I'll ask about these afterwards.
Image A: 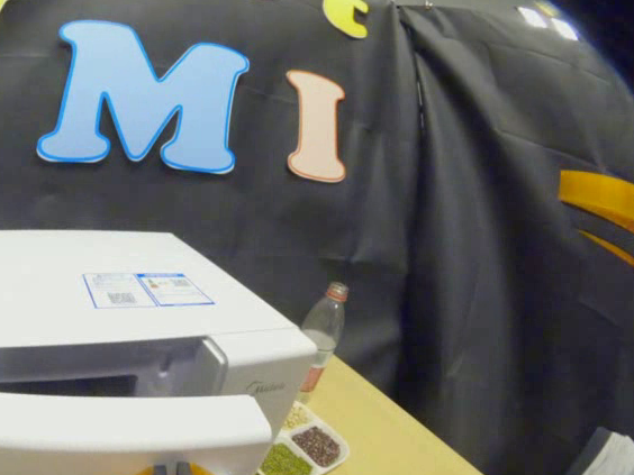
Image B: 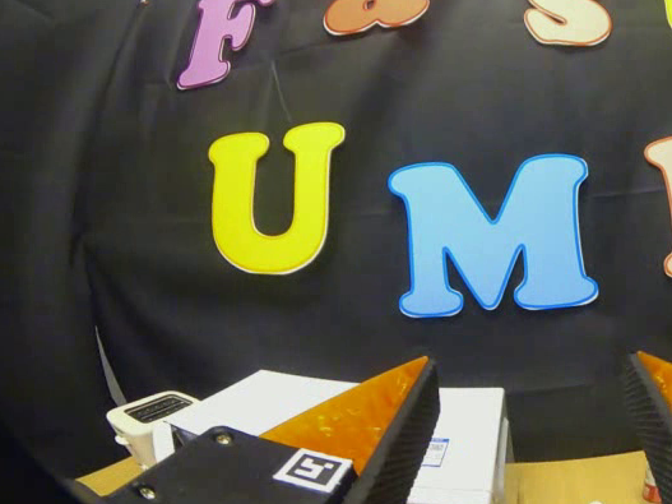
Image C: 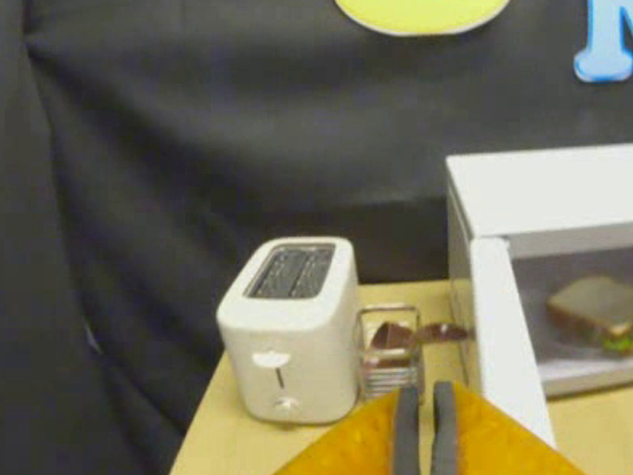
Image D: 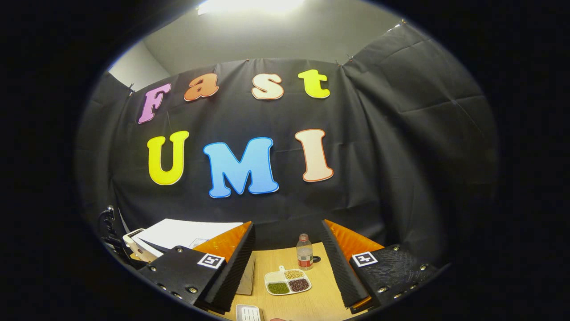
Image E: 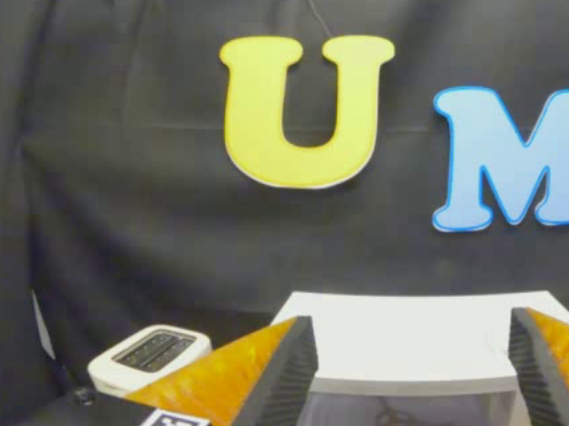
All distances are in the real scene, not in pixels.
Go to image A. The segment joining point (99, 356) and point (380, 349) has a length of 936 mm.
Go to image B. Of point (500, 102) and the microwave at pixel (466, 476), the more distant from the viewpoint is point (500, 102).
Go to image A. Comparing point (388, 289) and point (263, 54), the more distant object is point (388, 289).
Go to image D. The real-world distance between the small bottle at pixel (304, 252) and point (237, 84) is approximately 983 mm.
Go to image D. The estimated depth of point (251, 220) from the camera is 628 mm.
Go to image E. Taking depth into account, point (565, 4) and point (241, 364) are 1002 mm apart.
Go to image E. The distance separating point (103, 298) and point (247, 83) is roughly 664 mm.
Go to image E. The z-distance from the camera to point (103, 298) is 956 mm.
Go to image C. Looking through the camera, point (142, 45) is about 782 mm away.
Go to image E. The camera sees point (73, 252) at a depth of 946 mm.
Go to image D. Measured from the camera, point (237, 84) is 672 mm away.
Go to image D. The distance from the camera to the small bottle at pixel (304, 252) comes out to 417 mm.
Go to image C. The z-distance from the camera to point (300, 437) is 583 mm.
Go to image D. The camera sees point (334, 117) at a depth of 750 mm.
